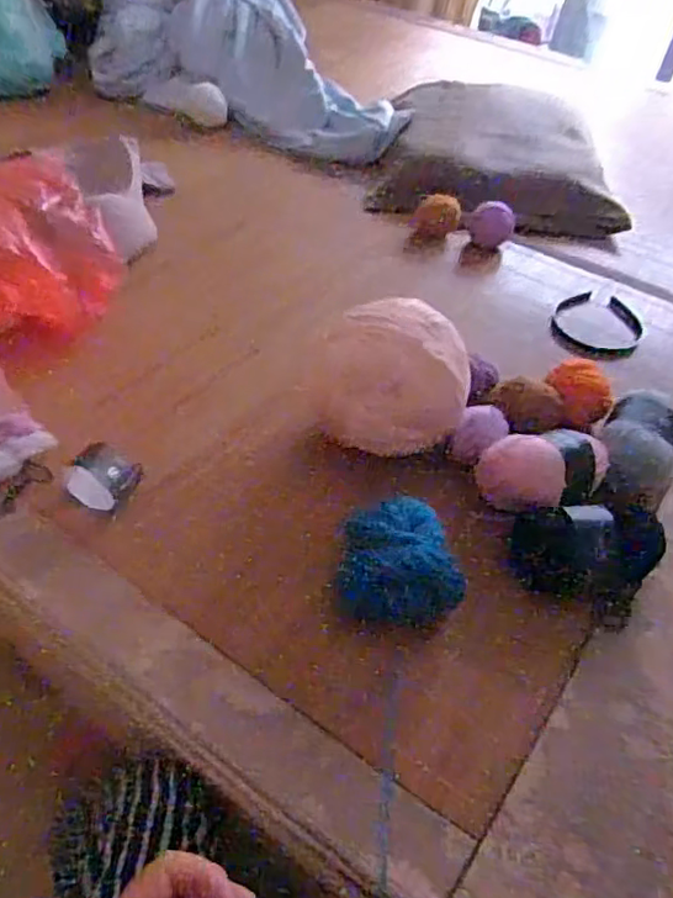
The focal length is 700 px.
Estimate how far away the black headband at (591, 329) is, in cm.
88.3
